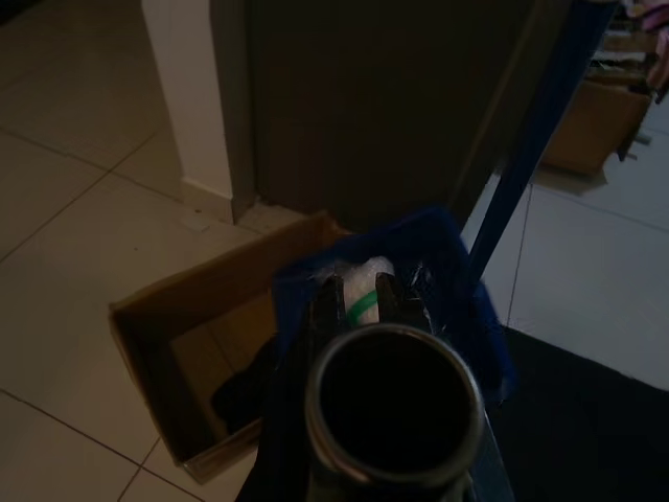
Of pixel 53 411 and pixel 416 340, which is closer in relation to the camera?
pixel 416 340

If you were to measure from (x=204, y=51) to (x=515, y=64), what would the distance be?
50.7 cm

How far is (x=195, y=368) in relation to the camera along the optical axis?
813mm

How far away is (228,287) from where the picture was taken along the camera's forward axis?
0.84 m

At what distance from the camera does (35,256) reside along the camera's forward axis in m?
0.95

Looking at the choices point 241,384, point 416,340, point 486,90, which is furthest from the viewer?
point 241,384

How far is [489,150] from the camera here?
73.4 cm

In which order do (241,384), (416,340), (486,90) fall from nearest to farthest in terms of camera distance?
(416,340) < (486,90) < (241,384)

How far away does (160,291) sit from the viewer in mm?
744

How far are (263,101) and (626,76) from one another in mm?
937

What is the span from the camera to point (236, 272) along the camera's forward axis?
83.1cm

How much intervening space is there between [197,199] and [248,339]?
0.40 m

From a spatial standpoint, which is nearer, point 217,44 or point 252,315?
point 217,44

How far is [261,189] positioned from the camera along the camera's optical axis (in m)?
1.04

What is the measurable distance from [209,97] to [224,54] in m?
0.09

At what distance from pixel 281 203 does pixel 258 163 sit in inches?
5.38

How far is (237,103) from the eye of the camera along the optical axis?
2.701 ft

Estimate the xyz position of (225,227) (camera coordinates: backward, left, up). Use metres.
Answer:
(-1.064, 0.273, 0.067)

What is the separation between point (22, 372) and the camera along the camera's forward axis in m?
0.81

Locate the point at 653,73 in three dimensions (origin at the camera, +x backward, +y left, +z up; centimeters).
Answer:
(-108.3, -83.3, 46.9)

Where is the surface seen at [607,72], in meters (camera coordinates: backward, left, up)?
(-1.066, -0.704, 0.466)

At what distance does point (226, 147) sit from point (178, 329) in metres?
0.38
